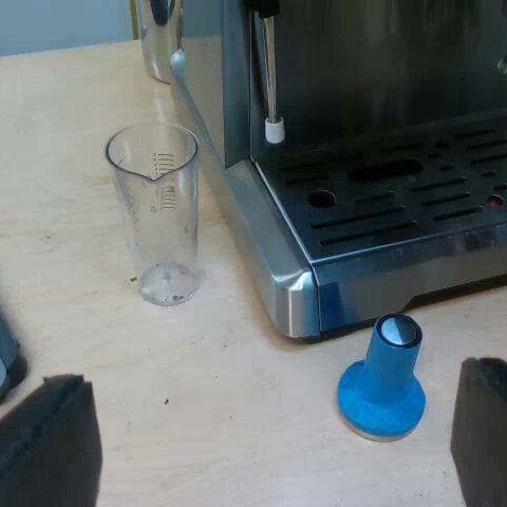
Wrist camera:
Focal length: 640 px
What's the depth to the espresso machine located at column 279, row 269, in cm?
38.4

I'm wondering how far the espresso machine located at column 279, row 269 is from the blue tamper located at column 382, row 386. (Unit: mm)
91

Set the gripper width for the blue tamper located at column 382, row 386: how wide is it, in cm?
4.5

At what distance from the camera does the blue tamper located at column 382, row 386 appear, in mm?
347

